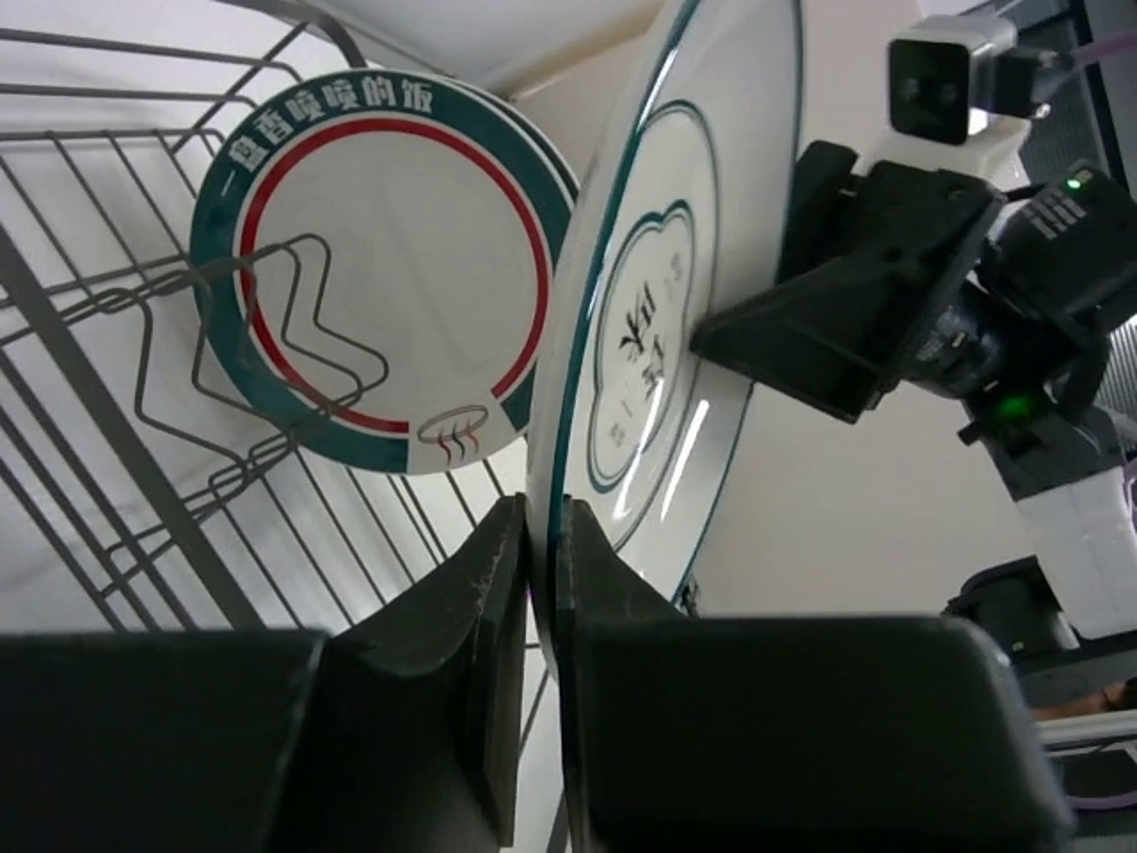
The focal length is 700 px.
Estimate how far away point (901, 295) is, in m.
0.270
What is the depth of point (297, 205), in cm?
34.9
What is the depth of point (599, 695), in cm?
3.2
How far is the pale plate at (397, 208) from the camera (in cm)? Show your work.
Real span ≈ 20.1 cm
Edge pixels: (332, 457), (410, 76)
Span in the image = √((410 - 332)² + (457 - 76)²) = 389 px
Distance from the camera = focal length × real span / span in the image = 700 × 20.1 / 389 = 36.2 cm
